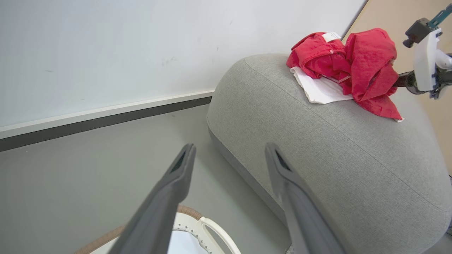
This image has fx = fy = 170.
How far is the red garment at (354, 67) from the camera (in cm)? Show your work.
Actual size ≈ 13.7 cm
Edges: (342, 90), (377, 28)
Size in pixels = √((377 − 342)² + (90 − 28)²) = 71 px
Distance from the camera = focal length × actual size ÷ size in pixels = 170 × 13.7 ÷ 71 = 32.8 cm
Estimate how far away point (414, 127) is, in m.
0.360
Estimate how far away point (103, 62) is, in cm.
42.3
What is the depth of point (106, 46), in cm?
40.4
